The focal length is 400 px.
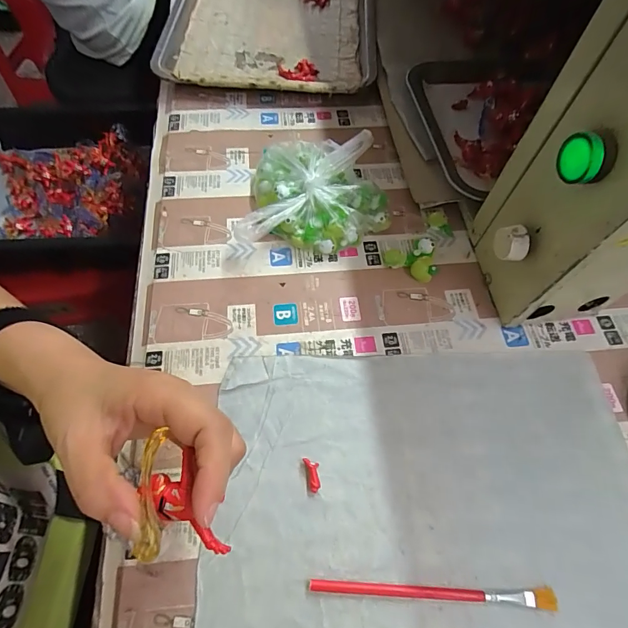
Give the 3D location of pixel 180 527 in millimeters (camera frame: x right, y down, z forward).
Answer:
(-87, 140, 259)

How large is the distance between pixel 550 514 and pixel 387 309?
0.187 m

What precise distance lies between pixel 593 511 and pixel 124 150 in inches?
32.17

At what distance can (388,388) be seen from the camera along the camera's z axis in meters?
0.311

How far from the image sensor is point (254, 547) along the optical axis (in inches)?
10.09

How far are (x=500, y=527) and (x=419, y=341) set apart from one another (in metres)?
0.142

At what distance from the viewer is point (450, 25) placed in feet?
1.765

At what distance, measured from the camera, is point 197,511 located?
16.1 centimetres

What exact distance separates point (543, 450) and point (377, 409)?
4.92 inches

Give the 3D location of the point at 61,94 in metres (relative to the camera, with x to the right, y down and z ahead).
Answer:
(-0.543, -0.471, 0.851)

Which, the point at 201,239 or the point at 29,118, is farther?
the point at 29,118

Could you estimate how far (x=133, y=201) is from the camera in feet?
2.138

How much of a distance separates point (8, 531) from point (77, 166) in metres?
0.626

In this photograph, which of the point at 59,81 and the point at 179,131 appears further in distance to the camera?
the point at 59,81

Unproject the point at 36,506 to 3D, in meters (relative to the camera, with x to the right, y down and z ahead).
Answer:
(-0.190, 0.132, 0.271)

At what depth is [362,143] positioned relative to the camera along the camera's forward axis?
38.2 centimetres

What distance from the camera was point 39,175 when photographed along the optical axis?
27.24 inches

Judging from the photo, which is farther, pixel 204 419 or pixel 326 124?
pixel 326 124

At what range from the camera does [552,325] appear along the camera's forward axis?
345 mm

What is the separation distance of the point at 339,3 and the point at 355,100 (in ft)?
0.761

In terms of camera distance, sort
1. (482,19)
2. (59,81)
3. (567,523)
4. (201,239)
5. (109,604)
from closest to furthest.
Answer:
(109,604) → (567,523) → (201,239) → (482,19) → (59,81)

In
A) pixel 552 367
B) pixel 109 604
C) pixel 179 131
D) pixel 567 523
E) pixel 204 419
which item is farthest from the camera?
pixel 179 131

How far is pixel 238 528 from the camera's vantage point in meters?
0.261
